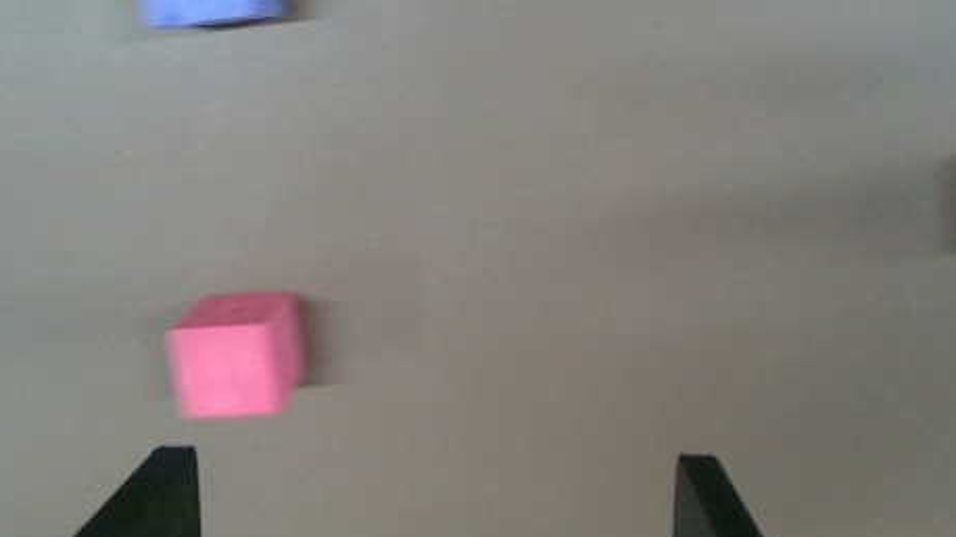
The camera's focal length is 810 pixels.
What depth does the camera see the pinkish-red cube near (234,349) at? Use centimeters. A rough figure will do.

Depth: 49 cm.

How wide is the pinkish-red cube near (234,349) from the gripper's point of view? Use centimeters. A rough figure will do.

Approximately 8 cm.

